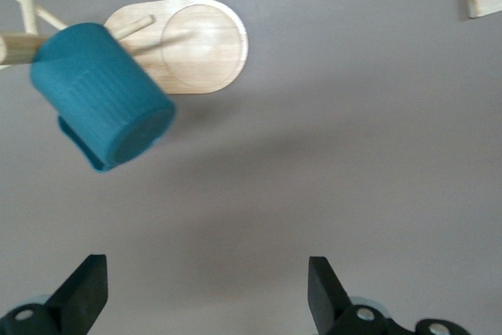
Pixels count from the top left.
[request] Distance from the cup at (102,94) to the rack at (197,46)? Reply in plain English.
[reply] The rack at (197,46) and the cup at (102,94) sit about 26.9cm from each other.
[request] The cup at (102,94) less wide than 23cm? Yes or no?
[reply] Yes
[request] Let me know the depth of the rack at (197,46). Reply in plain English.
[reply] Measured from the camera, the rack at (197,46) is 50.2cm away.
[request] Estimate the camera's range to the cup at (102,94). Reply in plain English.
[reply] Relative to the camera, the cup at (102,94) sits at a depth of 25.6cm.
